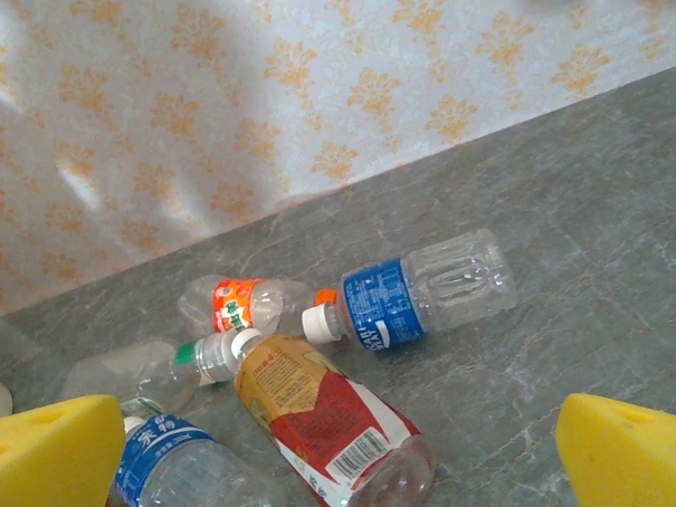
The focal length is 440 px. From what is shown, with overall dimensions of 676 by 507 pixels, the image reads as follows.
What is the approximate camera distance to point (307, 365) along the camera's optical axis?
296 mm

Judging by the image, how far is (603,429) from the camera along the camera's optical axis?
0.079 meters

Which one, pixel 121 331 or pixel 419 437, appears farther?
pixel 121 331

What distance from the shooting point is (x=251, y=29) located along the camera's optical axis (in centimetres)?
42.9

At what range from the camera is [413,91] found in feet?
1.555

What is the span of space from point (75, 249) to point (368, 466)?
0.545 meters

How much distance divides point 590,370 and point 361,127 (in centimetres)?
33.9

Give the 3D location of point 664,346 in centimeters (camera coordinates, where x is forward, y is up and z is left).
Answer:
(27.5, -5.9, -20.7)

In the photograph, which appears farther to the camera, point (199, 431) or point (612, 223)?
point (612, 223)

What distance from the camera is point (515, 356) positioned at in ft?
1.011

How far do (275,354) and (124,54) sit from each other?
349mm

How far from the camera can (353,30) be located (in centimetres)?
43.3

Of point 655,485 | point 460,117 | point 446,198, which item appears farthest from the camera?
point 460,117

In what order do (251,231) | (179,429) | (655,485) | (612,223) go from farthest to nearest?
(251,231)
(612,223)
(179,429)
(655,485)

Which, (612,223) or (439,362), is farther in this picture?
(612,223)

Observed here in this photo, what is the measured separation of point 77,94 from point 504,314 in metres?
0.480

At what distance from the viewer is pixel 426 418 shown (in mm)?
303

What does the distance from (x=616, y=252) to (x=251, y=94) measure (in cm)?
37.9

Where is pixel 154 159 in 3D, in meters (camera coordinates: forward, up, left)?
(0.518, 0.113, 0.219)

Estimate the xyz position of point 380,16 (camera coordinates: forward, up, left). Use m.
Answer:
(0.424, 0.233, -0.042)

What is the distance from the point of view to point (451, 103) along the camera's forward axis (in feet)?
1.590

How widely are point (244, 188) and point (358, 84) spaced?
0.189m

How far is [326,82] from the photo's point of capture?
1.527ft
